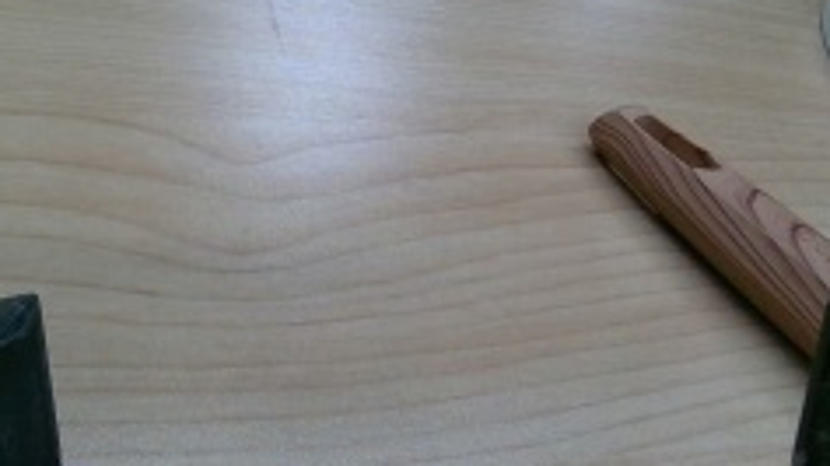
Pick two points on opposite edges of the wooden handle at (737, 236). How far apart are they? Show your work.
True span: about 1.9 cm
Endpoints: (714, 267), (770, 195)
Span in pixels = sqrt((770 - 714)^2 + (267 - 195)^2) = 91 px
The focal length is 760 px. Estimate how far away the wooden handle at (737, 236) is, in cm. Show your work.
Distance = focal length * true span / span in pixels = 760 * 1.9 / 91 = 15.9 cm
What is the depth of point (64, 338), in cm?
12.6
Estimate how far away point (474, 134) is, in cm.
18.2
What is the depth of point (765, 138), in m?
0.211
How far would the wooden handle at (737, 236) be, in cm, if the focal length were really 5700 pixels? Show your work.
Distance = focal length * true span / span in pixels = 5700 * 1.9 / 91 = 119.0 cm
